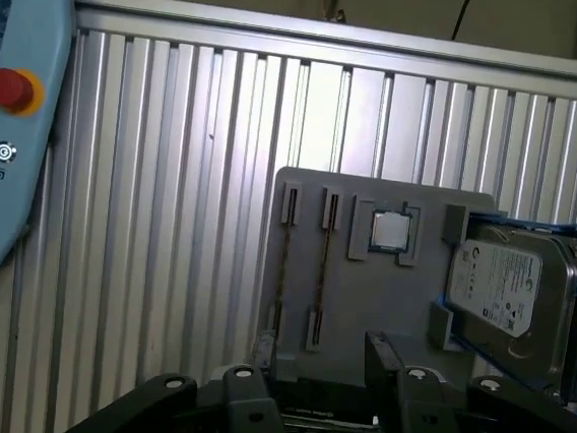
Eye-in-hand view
- depth reading for the holder at (362,305): 374 mm.
- the spot at pixel (220,235) observed depth: 373 mm.
- Distance (the holder at (362,305), the spot at pixel (374,202)): 96 mm.
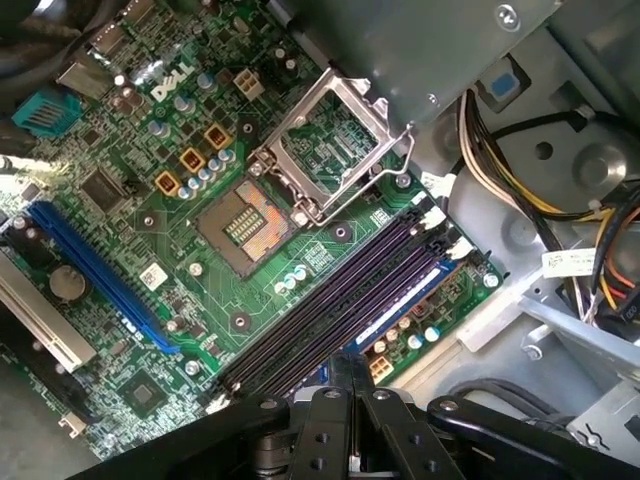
- depth reading for the spot at pixel (419,109): 161 mm.
- the spot at pixel (497,210) observed depth: 223 mm.
- Distance (the ram at (401,310), the open metal processor socket at (245,215)): 97 mm.
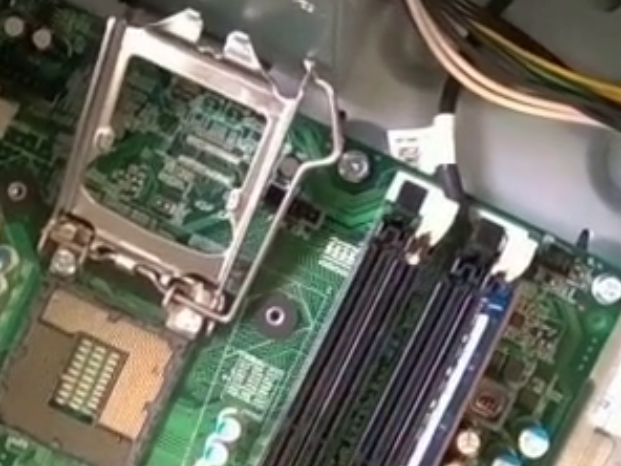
- depth reading for the ram at (454,389): 188 mm.
- the open socket at (114,372) observed depth: 216 mm.
- Distance (the ram at (454,389), the open socket at (114,372)): 89 mm.
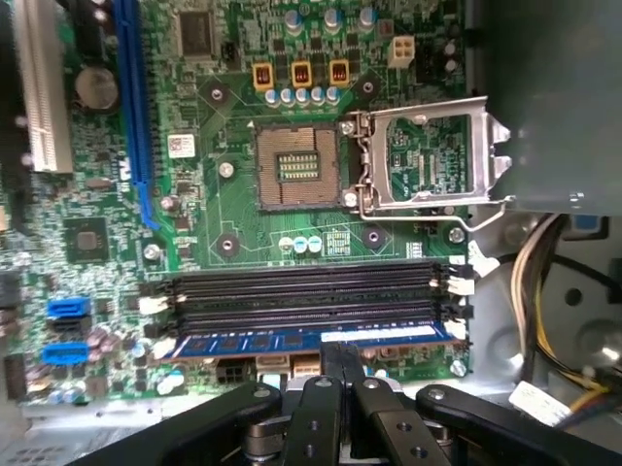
- depth reading for the ram at (244,342): 189 mm.
- the open processor socket at (296,165) observed depth: 194 mm.
- Distance (the spot at pixel (128,352), the ram at (244,342)): 67 mm.
